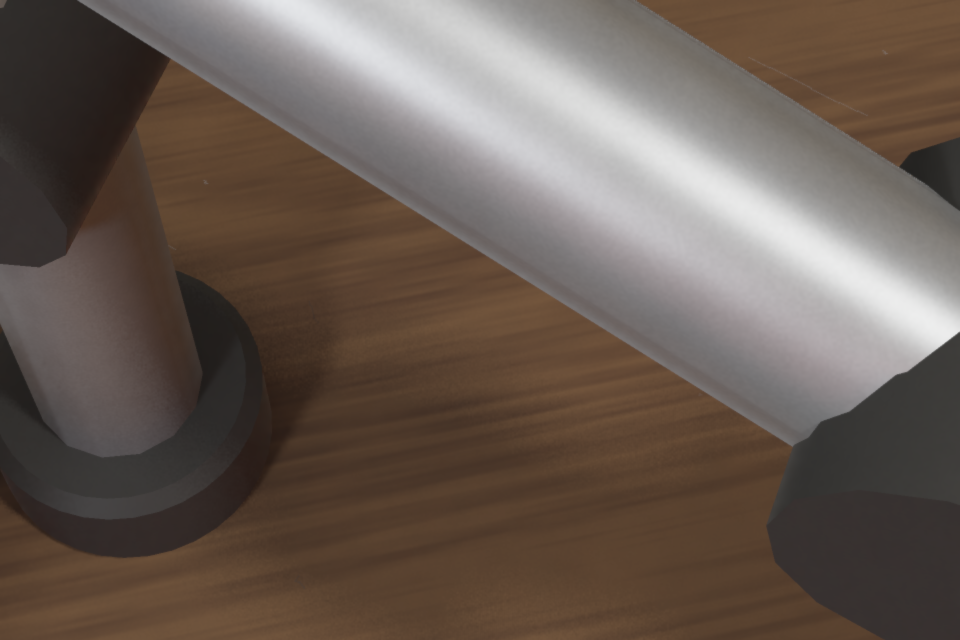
How far does the camera sit from the surface at (799, 313)? In inches, please. Round it.
12 inches
What's the camera depth reading for the surface at (868, 90)? In inches, please. Round it.
25 inches
How far is the surface at (657, 259) from me, looking through this camera? In inches, please. Round it.
12 inches
